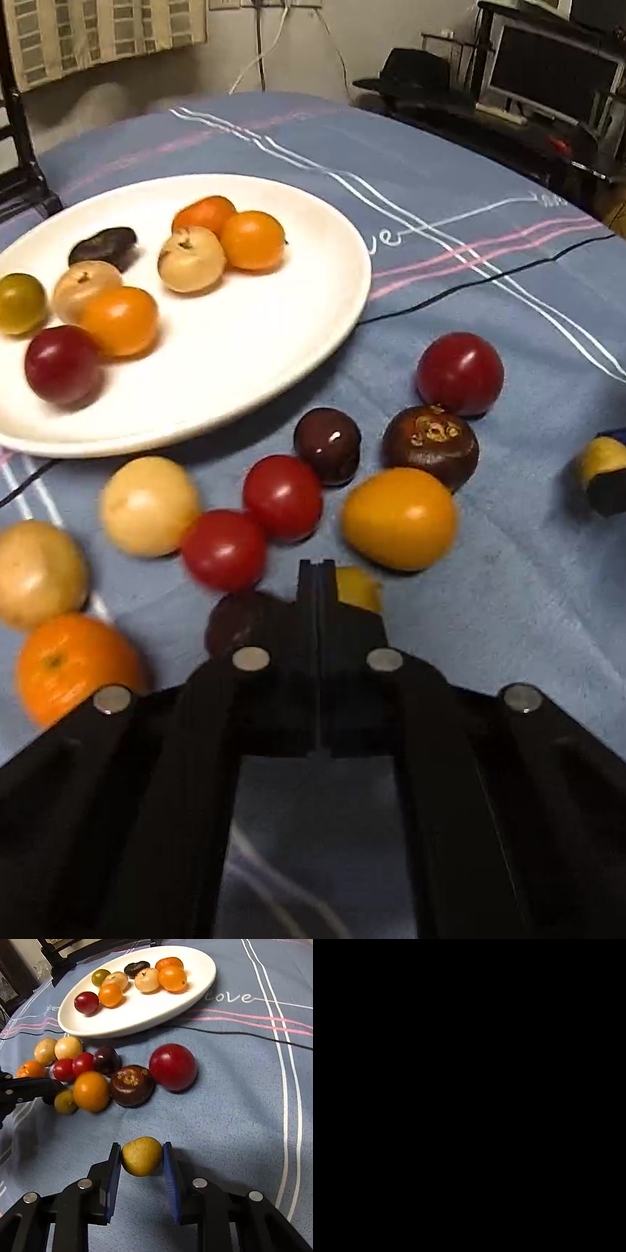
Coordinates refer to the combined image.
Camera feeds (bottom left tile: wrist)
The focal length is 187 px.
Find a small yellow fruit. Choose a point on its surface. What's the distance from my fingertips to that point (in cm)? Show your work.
Where the fingertips would meet: at (144, 1152), depth: about 12.9 cm
Small yellow fruit: at (141, 1156), depth: about 10.6 cm
Forward = object depth - fingertip depth = 10.6 - 12.9 = -2.3 cm
Right of the fingertips: about -0.2 cm
Down from the fingertips: about -0.4 cm
Distance = sqrt(forward^2 + right^2 + down^2) = sqrt((-2.3)^2 + (-0.2)^2 + (-0.4)^2) = 2.3 cm
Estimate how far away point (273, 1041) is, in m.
0.15
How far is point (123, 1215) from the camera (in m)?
0.13
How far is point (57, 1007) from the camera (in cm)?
34.7
